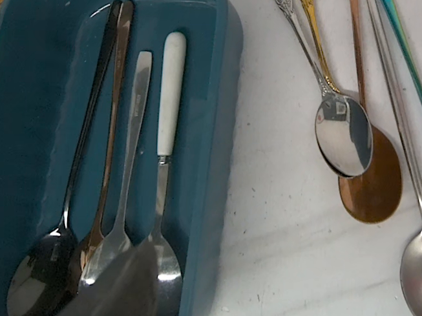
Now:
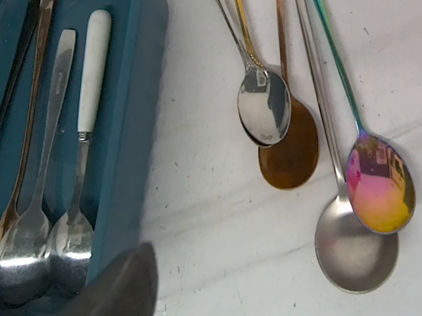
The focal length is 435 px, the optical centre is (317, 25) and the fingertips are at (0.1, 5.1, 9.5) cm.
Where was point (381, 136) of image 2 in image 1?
out of view
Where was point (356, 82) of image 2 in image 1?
out of view
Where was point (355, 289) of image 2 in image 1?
out of view
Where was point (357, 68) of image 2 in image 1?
out of view
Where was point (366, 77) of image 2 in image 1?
out of view
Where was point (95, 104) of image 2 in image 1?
[173, 127]
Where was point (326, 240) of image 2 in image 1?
[413, 278]
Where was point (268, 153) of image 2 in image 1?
[350, 185]
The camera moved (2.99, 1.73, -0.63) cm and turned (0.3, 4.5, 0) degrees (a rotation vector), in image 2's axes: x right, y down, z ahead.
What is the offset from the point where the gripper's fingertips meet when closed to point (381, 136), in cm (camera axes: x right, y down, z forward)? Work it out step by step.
Match in image 1: out of view, so can't triangulate
Depth: about 28.1 cm
Right of the camera: about 4.1 cm
Down from the camera: about 6.7 cm
Offset = (right, down, depth) - fingertips = (4.1, 6.7, 28.1) - (0.1, 5.1, 9.5) = (4.0, 1.6, 18.6) cm
Is that point where the fingertips would close? no
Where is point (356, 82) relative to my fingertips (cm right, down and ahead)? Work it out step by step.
Match in image 1: out of view, so can't triangulate
Depth: about 29.3 cm
Right of the camera: about 2.6 cm
Down from the camera: about 3.6 cm
Offset = (right, down, depth) - fingertips = (2.6, 3.6, 29.3) - (0.1, 5.1, 9.5) = (2.5, -1.5, 19.8) cm
Is that point where the fingertips would close? no
